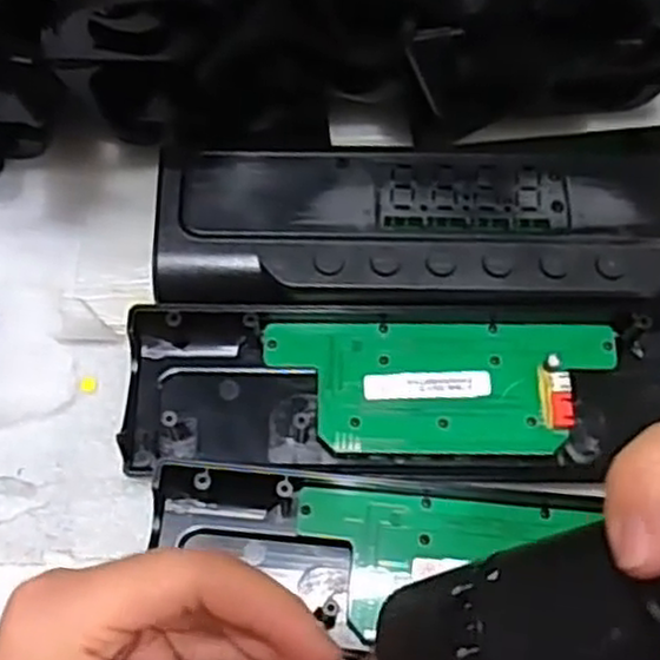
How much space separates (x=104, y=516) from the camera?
322 millimetres

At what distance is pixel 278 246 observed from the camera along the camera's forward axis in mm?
337

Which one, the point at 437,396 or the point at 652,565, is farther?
the point at 437,396

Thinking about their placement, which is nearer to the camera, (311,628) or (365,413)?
(311,628)

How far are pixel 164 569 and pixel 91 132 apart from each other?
0.253 meters

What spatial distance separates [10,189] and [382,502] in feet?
0.722

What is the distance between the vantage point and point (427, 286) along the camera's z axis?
33.8 cm

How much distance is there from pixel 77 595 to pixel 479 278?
199mm

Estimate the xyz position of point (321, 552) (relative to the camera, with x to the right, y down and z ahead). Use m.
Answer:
(-0.003, 0.084, 0.315)

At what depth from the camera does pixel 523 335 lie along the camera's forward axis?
13.60 inches

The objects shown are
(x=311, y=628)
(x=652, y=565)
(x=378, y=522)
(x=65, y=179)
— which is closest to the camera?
(x=652, y=565)

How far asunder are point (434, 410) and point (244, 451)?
7.6cm

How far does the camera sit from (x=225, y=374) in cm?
34.8

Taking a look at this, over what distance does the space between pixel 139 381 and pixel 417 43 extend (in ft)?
0.549

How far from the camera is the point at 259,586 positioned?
210 mm

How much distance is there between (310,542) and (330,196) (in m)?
0.137

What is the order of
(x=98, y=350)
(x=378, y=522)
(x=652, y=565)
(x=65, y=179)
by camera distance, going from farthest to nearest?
1. (x=65, y=179)
2. (x=98, y=350)
3. (x=378, y=522)
4. (x=652, y=565)

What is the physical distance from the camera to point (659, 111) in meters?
0.410

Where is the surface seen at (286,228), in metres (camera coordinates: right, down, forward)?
(-0.017, -0.040, 0.340)

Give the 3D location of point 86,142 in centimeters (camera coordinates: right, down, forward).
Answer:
(-11.3, -8.7, 39.7)

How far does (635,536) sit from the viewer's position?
0.144 meters

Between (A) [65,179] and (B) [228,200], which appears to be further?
(A) [65,179]

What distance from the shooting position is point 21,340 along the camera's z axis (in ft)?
1.143
